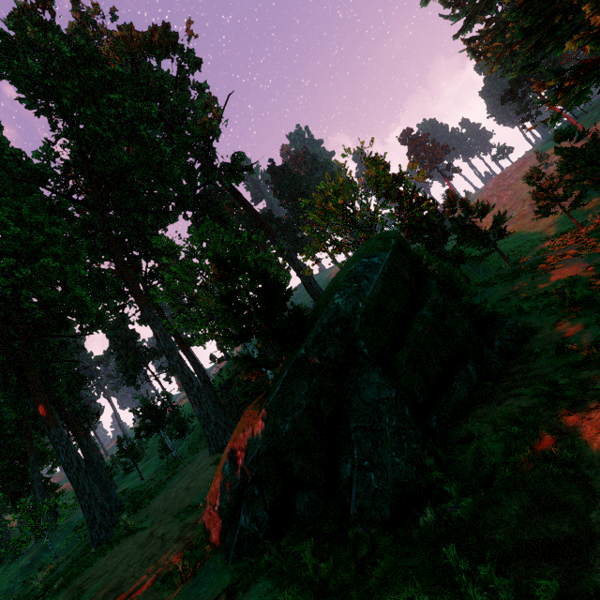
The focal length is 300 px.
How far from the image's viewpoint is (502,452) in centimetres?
455

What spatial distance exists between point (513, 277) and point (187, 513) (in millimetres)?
16111

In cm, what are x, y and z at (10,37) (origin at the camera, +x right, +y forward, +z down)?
(-1982, 2056, -1802)

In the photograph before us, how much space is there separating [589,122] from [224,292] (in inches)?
2999

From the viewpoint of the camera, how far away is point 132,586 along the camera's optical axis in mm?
7758

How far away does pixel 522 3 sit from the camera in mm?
11961

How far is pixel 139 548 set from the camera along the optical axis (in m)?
9.68

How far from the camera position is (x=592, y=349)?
5.47 m

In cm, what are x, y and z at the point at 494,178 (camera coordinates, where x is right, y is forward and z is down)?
(4438, 6844, -2770)

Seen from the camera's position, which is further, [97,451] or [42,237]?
[97,451]

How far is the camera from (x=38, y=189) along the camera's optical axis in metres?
21.6

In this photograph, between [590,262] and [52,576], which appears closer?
[590,262]

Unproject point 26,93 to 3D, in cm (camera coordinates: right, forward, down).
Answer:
(-1894, 2080, -1433)

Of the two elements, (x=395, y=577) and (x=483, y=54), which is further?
(x=483, y=54)

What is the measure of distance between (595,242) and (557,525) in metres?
15.4

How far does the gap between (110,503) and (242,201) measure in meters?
28.4

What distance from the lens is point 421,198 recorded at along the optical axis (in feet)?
89.6

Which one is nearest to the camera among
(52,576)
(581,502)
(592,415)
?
(581,502)

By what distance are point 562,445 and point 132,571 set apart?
1092cm

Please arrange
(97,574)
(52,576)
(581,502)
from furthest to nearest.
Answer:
(52,576) → (97,574) → (581,502)

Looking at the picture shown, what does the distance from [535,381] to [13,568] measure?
140 ft

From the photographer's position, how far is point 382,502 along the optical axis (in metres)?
4.88

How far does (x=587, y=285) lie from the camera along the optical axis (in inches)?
363
